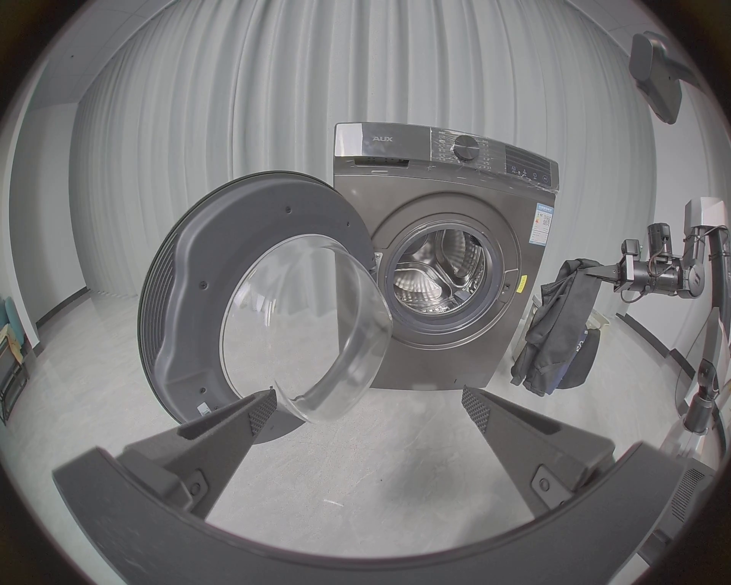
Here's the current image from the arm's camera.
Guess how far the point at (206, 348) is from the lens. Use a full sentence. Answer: The point at (206, 348) is at a depth of 17 cm.
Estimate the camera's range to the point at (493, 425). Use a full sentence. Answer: The camera sees the point at (493, 425) at a depth of 7 cm.
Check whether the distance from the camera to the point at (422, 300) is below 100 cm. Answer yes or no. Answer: Yes
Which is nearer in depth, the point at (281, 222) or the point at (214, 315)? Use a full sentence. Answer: Of the point at (281, 222) and the point at (214, 315), the shallower in depth is the point at (214, 315).
